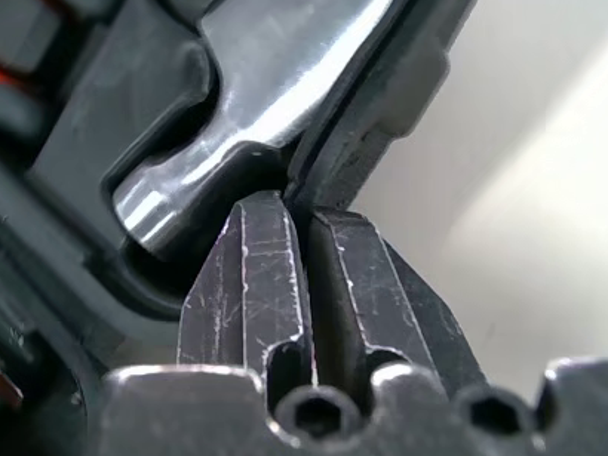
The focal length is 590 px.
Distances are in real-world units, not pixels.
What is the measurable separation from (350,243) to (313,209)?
0.052ft

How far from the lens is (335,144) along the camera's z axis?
0.090 m

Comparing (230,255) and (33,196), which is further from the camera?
(33,196)

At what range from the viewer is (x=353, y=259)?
0.071 meters

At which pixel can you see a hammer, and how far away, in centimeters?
[291, 71], 9.2 centimeters

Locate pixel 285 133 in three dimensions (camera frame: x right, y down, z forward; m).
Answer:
(-0.003, -0.015, 0.092)

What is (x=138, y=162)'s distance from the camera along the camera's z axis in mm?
102

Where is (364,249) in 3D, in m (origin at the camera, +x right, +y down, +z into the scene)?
(0.007, 0.002, 0.074)

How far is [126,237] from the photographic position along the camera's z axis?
0.103m

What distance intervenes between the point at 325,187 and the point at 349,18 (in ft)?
0.085

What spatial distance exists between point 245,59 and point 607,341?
0.102 meters

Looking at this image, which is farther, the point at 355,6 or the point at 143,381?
the point at 355,6

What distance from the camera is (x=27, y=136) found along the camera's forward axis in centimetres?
10.9

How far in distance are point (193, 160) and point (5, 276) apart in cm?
4.5

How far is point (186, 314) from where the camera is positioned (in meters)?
0.067

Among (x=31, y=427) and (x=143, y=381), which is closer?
(x=143, y=381)

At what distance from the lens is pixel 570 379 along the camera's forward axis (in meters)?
0.046

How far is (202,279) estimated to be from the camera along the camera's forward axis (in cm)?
7.1
